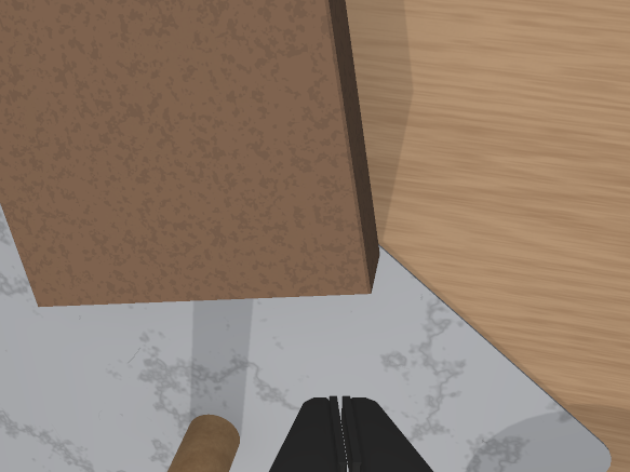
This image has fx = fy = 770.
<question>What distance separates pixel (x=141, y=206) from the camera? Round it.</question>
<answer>Estimated at 22 centimeters.</answer>
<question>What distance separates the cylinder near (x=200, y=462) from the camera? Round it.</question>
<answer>Estimated at 27 centimeters.</answer>
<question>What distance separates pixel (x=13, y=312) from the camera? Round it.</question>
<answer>Estimated at 29 centimeters.</answer>
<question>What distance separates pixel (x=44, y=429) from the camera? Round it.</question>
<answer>Estimated at 31 centimeters.</answer>
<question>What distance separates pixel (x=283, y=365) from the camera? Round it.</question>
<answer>Estimated at 27 centimeters.</answer>
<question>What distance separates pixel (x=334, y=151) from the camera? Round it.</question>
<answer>Estimated at 20 centimeters.</answer>
